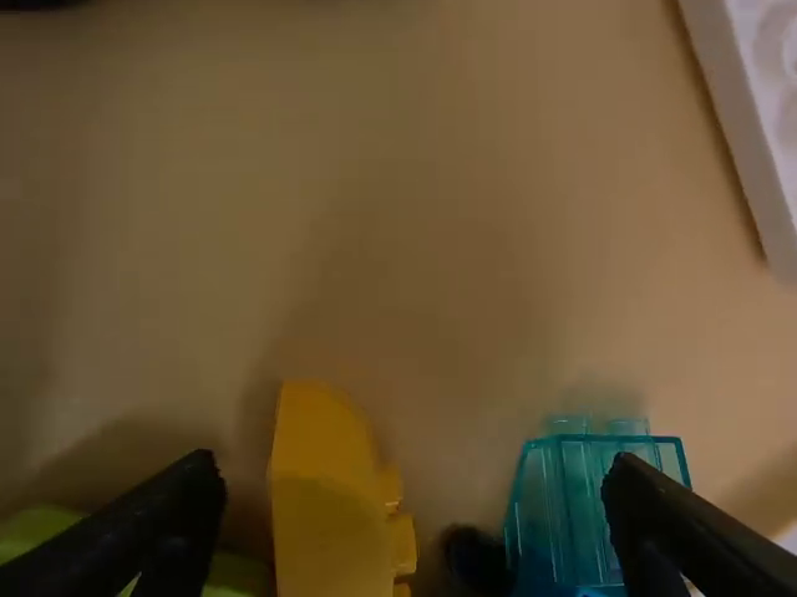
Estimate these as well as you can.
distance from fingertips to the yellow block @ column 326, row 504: 2.3 cm
